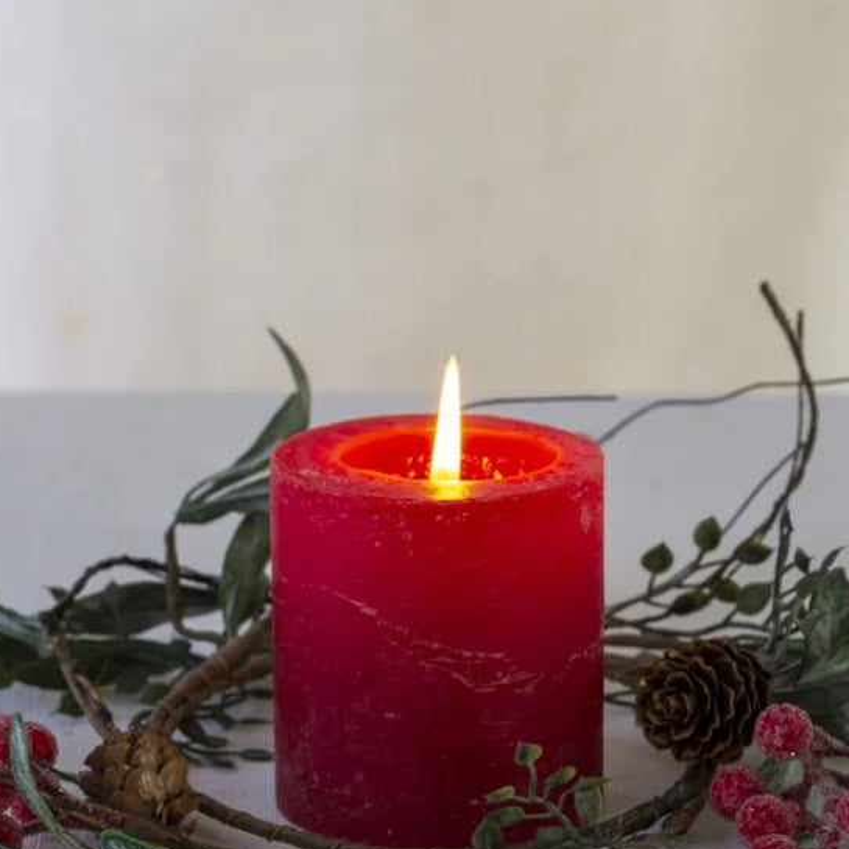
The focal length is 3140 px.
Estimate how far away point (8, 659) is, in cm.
80.6
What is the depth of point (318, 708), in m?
0.71
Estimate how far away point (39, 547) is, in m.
0.93
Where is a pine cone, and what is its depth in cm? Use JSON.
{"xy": [701, 700], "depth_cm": 71.3}
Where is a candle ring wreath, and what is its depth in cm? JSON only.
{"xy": [536, 843], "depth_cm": 67.5}
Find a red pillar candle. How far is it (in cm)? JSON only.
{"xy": [430, 620], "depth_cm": 69.2}
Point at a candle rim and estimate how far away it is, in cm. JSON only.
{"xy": [371, 482], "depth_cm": 69.5}
